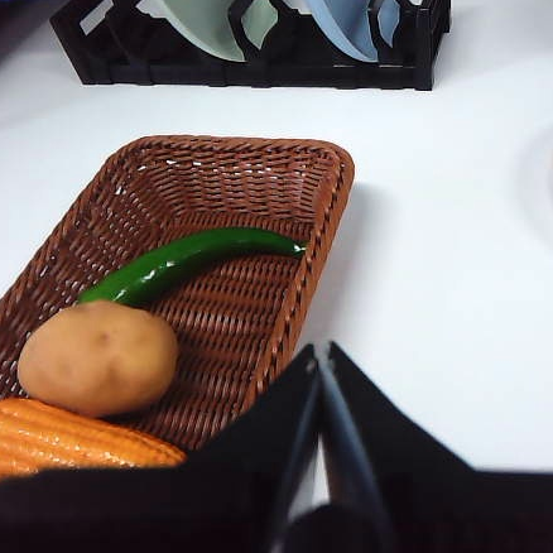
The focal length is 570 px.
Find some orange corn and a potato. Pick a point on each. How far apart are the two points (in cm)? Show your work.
Orange corn: at (18, 436), depth ≈ 30.2 cm
Potato: at (102, 357), depth ≈ 31.3 cm
Offset in the image plane ≈ 5.6 cm
Depth offset = 31.3 − 30.2 = 1.1 cm
Distance = √(offset in the image plane² + depth offset²) = √(5.6² + 1.1²) = 5.7 cm
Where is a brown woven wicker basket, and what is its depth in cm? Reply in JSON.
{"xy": [167, 187], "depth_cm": 47.1}
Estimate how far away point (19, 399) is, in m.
0.32
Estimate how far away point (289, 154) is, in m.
0.43
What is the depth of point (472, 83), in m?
0.56
